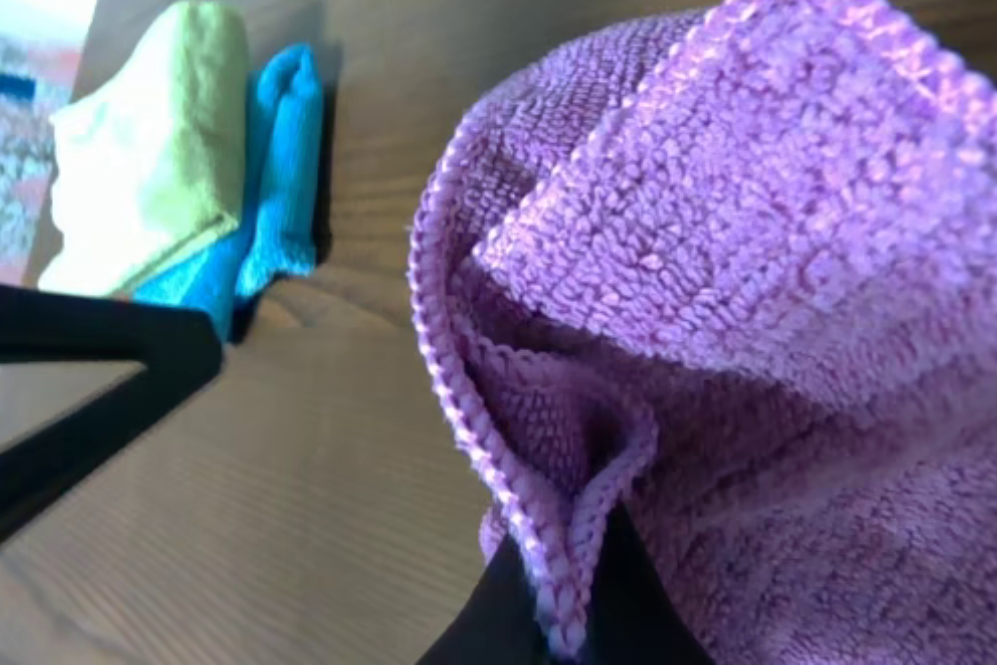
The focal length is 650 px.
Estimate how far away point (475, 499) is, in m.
0.22
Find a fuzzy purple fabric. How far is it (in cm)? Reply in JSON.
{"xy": [951, 445], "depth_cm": 11.1}
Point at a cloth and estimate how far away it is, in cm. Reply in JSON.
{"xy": [147, 189], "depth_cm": 30.5}
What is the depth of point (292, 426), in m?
0.30
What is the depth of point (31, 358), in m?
0.13
